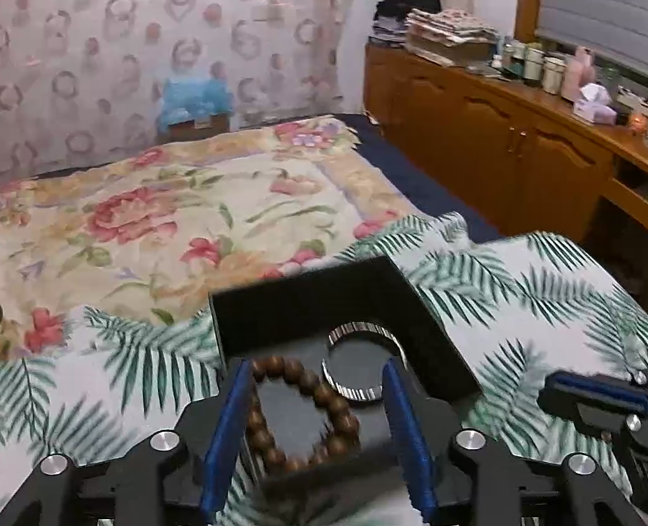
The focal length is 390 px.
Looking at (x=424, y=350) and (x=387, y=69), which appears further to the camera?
(x=387, y=69)

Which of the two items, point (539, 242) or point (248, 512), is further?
point (539, 242)

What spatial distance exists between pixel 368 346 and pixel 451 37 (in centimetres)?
158.8

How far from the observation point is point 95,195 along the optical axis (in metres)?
1.019

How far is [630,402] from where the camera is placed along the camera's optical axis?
120 millimetres

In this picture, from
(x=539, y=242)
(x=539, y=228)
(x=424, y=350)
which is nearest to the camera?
(x=424, y=350)

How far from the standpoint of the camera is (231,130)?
6.240 feet

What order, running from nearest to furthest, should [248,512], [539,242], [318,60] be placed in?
[248,512], [539,242], [318,60]

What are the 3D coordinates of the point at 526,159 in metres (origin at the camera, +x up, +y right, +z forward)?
(0.388, 0.752, 1.250)

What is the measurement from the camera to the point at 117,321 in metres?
0.567

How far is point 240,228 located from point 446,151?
116.7cm

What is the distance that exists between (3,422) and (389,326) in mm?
317

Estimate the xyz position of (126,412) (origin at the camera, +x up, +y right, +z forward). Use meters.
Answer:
(-0.103, -0.137, 0.227)

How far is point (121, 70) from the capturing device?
152.0 centimetres

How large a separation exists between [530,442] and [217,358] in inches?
9.15

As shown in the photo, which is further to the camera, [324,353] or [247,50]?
[247,50]

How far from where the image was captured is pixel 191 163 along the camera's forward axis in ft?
3.804

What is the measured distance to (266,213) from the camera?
94.1 centimetres

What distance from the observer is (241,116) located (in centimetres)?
192.8

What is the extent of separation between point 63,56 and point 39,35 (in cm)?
18.3

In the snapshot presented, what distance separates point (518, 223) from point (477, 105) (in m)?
0.505

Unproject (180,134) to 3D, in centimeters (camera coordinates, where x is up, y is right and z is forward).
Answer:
(61.4, -68.0, 166.4)

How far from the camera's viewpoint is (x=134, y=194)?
40.25 inches
